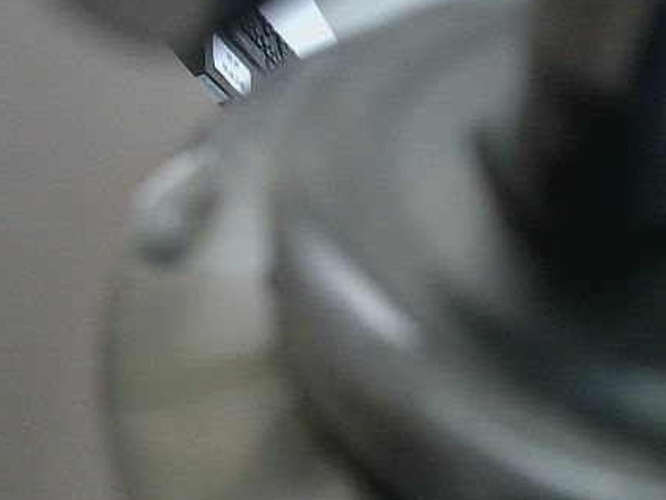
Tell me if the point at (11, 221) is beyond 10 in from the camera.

Yes.

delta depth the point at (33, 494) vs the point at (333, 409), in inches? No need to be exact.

Around 8 in.

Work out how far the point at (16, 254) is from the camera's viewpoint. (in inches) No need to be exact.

Around 17 in.

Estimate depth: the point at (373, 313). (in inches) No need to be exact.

Around 8 in.

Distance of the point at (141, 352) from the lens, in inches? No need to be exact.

Around 8 in.

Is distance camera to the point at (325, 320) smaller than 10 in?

Yes.

